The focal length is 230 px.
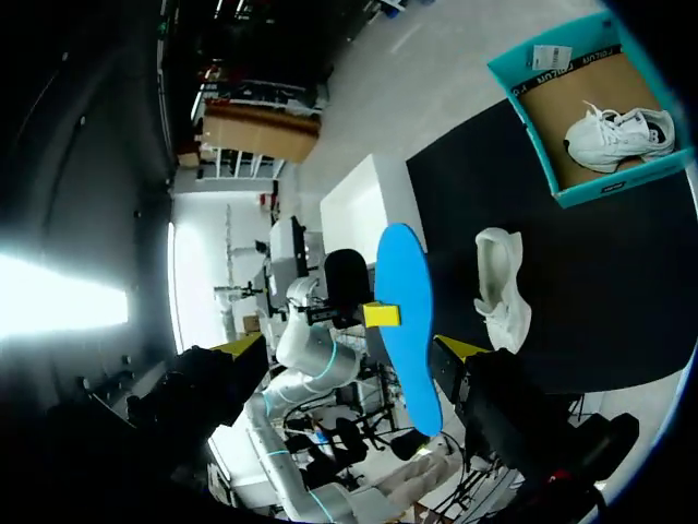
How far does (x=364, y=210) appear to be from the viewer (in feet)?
2.192

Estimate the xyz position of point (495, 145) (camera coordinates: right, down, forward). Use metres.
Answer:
(0.347, -0.268, 0.426)

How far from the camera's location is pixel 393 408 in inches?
77.13

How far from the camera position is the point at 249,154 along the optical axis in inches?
166.47

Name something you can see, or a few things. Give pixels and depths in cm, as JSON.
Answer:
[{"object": "shoe", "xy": [504, 285], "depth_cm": 36.4}, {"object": "insole", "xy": [406, 328], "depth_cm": 22.1}]

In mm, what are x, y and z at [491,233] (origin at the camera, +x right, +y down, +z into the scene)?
(269, -47, 382)

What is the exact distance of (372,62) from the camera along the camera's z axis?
190.5cm

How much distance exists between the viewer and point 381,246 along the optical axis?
252 millimetres

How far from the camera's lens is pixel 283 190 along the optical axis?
4675 millimetres

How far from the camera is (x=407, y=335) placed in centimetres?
22.2

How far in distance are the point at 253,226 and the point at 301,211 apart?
1528 mm

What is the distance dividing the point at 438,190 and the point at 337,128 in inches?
99.93

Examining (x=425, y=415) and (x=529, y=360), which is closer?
(x=425, y=415)

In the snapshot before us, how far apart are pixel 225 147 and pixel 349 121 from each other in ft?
6.923

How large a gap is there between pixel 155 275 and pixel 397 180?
5.005 meters

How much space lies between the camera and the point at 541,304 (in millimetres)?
365

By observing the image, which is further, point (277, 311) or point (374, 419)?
point (277, 311)

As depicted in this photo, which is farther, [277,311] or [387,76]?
[277,311]
